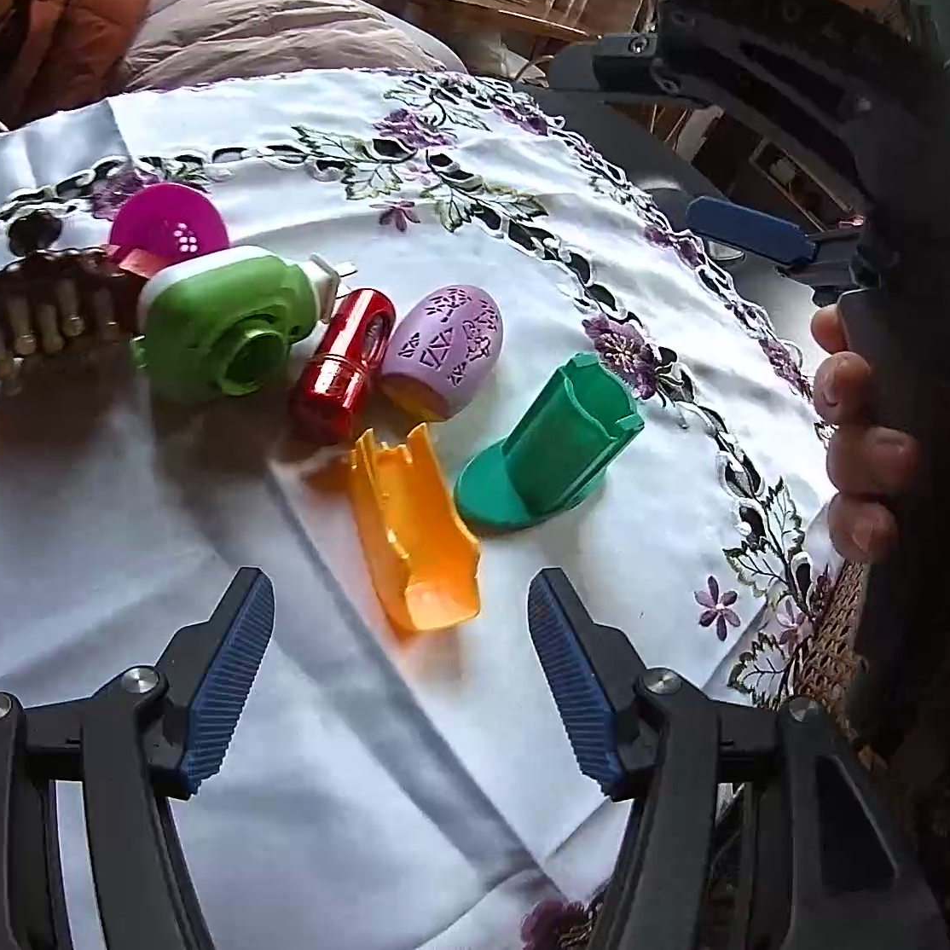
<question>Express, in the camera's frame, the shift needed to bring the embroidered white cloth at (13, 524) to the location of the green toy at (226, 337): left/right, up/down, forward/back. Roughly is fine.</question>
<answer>right 74 millimeters, up 61 millimeters and forward 20 millimeters</answer>
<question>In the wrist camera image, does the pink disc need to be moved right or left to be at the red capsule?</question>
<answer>right</answer>
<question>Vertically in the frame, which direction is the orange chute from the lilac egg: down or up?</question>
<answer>down</answer>
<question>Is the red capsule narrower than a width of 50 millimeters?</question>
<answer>yes</answer>
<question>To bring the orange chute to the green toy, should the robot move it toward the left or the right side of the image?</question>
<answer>left</answer>
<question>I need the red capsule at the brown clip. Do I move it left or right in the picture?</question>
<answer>left</answer>
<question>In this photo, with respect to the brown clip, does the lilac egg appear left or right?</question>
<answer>right</answer>
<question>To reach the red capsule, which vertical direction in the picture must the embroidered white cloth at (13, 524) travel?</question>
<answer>up</answer>
